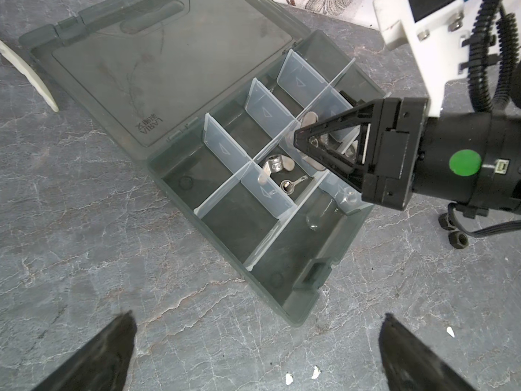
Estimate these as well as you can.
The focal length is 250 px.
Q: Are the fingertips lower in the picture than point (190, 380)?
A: No.
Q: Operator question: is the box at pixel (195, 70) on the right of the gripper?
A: No.
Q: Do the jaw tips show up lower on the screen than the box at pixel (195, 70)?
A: Yes.
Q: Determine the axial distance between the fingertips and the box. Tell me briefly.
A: It's 29.0cm.
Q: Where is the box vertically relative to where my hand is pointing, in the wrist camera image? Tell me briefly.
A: Target offset 7.0cm up.
